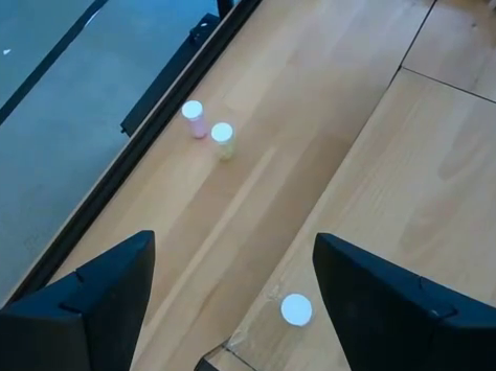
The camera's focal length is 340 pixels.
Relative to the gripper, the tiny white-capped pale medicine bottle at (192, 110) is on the left.
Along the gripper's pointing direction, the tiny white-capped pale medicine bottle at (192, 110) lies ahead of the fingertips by 35.1 cm.
